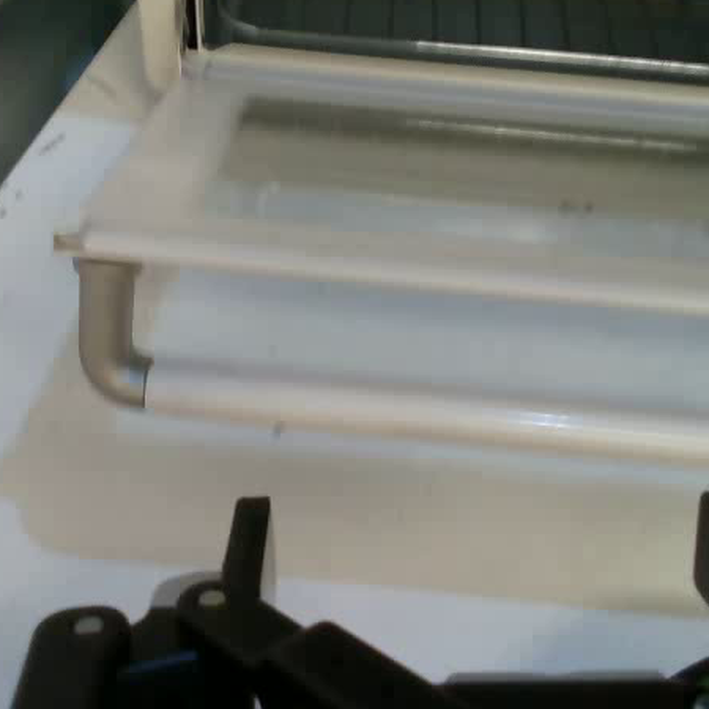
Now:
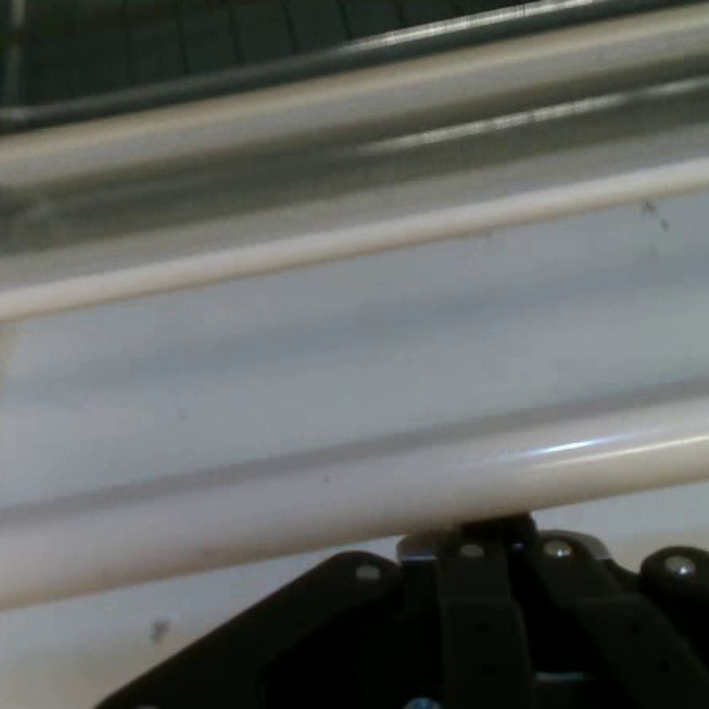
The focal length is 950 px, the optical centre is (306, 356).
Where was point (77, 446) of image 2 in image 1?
[240, 297]
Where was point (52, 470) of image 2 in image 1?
[219, 308]
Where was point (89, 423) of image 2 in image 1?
[251, 282]
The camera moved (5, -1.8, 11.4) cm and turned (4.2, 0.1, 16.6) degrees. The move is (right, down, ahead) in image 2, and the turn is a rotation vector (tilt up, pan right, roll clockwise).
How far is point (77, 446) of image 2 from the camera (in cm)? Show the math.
In image 1: (240, 297)
Lens distortion: small
Without the rotation = (240, 297) rotated by (-4.2, -0.1, -16.6) degrees = (234, 387)
Shift in x = 234 − 77 = 157 px
Pixels from centre = 234 − 306 = -72 px
Depth = (focal length × move right − pixels from centre × move ahead) ÷ shift = (950 × 5 − (-72) × 11.4) ÷ 157 = (4750 − (-820.8)) ÷ 157 = 5570.8 ÷ 157 = 35.5 cm
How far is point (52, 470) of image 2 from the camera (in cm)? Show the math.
In image 1: (219, 308)
Lens distortion: small
Without the rotation = (219, 308) rotated by (-4.2, -0.1, -16.6) degrees = (217, 404)
Shift in x = 217 − 52 = 165 px
Pixels from centre = 217 − 306 = -89 px
Depth = (focal length × move right − pixels from centre × move ahead) ÷ shift = (950 × 5 − (-89) × 11.4) ÷ 165 = (4750 − (-1014.6)) ÷ 165 = 5764.6 ÷ 165 = 34.9 cm
